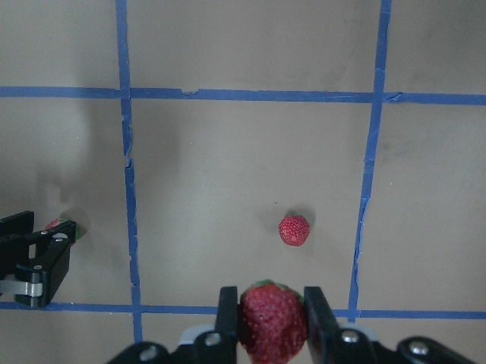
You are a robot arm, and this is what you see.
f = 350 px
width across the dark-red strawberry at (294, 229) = 1.2 inches.
